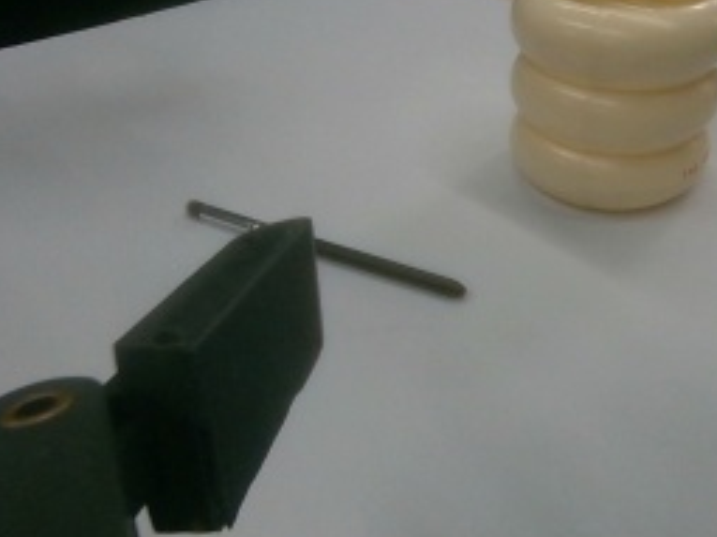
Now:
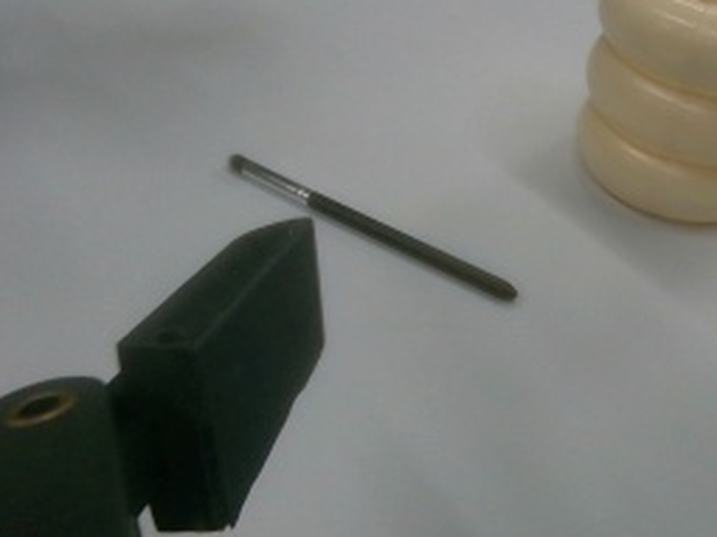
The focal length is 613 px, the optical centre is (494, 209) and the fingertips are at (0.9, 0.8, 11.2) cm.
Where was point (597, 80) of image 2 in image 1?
[522, 95]
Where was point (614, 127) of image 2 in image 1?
[542, 133]
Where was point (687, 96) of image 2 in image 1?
[598, 92]
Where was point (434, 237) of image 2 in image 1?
[385, 250]
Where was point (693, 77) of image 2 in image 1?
[599, 73]
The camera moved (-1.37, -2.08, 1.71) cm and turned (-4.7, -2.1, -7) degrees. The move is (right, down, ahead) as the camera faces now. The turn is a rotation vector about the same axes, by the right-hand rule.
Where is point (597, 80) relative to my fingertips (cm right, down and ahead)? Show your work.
Same point in image 1: (522, 95)
Lens distortion: small
With the camera's turn undone = (522, 95) rotated by (4.7, 2.1, 7) degrees = (562, 48)
Shift in x = 562 - 597 = -35 px
Pixels from centre = 562 - 494 = 68 px
Depth = (focal length * move right - pixels from centre * move ahead) / shift = (613 * (-1.37) - 68 * 1.71) / (-35) = (-839.81 - 116.28) / (-35) = -956.09 / (-35) = 27.3 cm
Right of the camera = (x - centre x) * depth / focal length = (597 - 494) * 27.3 / 613 = 4.6 cm
Down from the camera = (y - centre y) * depth / focal length = (80 - 209) * 27.3 / 613 = -5.7 cm
From the fingertips = (right, down, depth) - fingertips = (4.6, -5.7, 27.3) - (0.9, 0.8, 11.2) = (3.7, -6.5, 16.1) cm
Would the fingertips close on that exact spot? no
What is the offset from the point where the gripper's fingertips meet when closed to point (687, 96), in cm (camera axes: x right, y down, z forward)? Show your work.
Same point in image 1: (598, 92)
Lens distortion: small
With the camera's turn undone = (598, 92) rotated by (4.7, 2.1, 7) degrees = (640, 53)
Shift in x = 640 - 687 = -47 px
Pixels from centre = 640 - 494 = 146 px
Depth = (focal length * move right - pixels from centre * move ahead) / shift = (613 * (-1.37) - 146 * 1.71) / (-47) = (-839.81 - 249.66) / (-47) = -1089.47 / (-47) = 23.2 cm
Right of the camera = (x - centre x) * depth / focal length = (687 - 494) * 23.2 / 613 = 7.3 cm
Down from the camera = (y - centre y) * depth / focal length = (96 - 209) * 23.2 / 613 = -4.3 cm
From the fingertips = (right, down, depth) - fingertips = (7.3, -4.3, 23.2) - (0.9, 0.8, 11.2) = (6.4, -5.1, 12.0) cm
Would the fingertips close on that exact spot? no
